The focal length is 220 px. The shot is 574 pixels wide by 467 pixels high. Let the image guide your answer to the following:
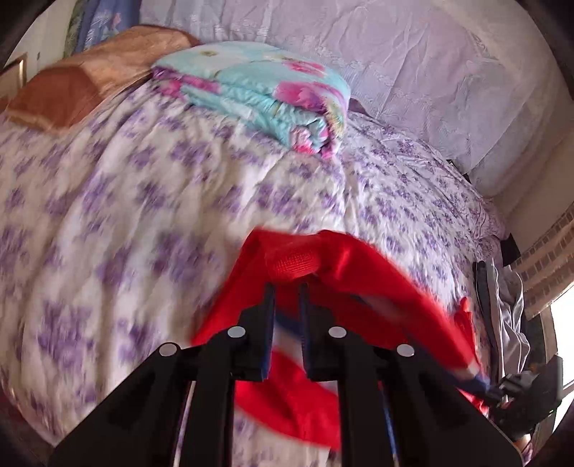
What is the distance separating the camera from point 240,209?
26.7cm

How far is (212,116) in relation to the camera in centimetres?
35.5

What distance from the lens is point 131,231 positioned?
189mm

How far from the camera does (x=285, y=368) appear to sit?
0.17 meters

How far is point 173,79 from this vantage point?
1.094 feet

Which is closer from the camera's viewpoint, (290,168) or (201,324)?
(201,324)

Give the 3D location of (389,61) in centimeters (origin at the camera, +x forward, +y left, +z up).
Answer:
(49.9, -34.6, 57.9)

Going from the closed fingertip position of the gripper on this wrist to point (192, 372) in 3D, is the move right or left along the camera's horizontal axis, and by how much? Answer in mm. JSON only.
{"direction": "left", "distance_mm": 34}

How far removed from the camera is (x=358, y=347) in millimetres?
71

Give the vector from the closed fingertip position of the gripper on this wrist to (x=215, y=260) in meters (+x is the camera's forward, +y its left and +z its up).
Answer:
(0.086, 0.071, 0.009)

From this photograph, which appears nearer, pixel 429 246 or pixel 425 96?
pixel 429 246

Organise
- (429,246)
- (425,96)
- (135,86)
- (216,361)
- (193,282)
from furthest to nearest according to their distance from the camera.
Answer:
(425,96), (429,246), (135,86), (193,282), (216,361)

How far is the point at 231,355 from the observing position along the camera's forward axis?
68 millimetres

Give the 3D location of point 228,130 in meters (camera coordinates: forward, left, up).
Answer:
(0.348, 0.099, 0.186)

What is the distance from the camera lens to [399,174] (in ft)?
1.99

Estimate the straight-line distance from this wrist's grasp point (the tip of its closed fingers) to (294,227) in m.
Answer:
0.16

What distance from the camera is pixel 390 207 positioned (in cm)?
45.9

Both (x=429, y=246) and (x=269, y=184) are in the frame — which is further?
(x=429, y=246)

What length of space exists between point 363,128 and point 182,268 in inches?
27.47

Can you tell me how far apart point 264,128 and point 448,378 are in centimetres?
43.3

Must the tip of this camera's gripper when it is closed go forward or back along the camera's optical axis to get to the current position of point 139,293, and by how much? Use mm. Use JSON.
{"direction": "forward", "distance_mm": 32}

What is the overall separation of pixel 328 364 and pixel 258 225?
21.1cm

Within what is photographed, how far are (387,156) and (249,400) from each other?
2.277ft

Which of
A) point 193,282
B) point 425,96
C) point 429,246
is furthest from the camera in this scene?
point 425,96

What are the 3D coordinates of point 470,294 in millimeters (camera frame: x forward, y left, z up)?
(436, -514, -162)

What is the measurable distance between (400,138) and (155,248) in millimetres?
779

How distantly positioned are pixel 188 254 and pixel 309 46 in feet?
2.41
